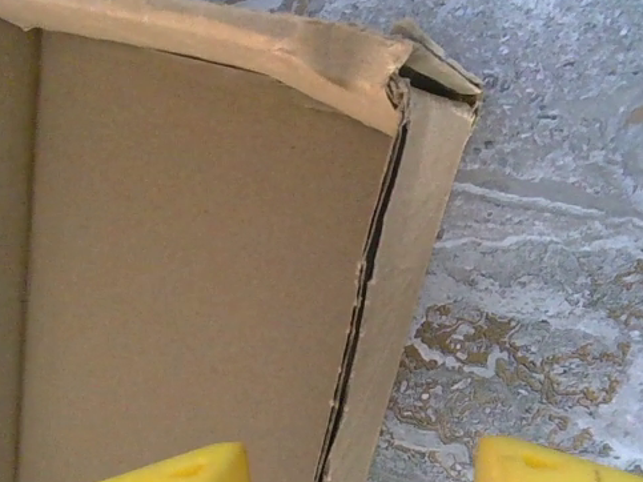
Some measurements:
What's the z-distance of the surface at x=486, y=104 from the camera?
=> 4.8 inches.
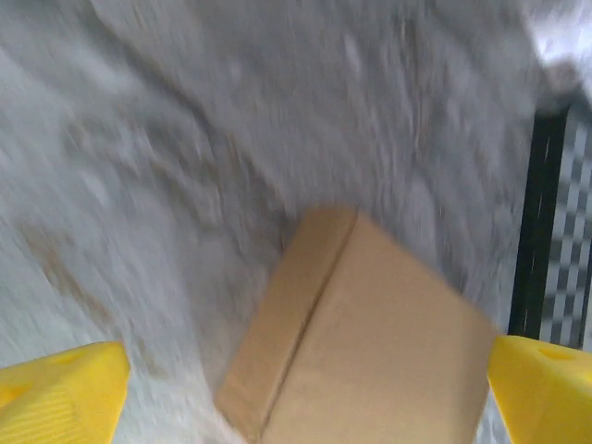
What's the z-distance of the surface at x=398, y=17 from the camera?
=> 13.1 inches.
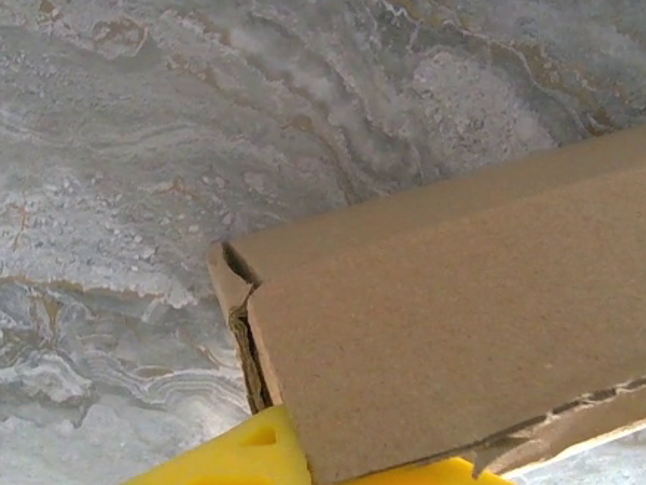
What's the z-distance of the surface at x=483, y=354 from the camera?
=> 3.4 inches.
